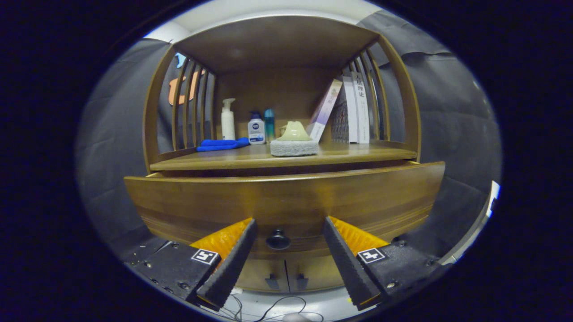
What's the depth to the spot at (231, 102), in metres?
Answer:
The depth is 0.437 m.
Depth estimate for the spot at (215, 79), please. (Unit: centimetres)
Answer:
It's about 44.9 cm away.
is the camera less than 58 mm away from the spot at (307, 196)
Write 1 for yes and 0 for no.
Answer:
0
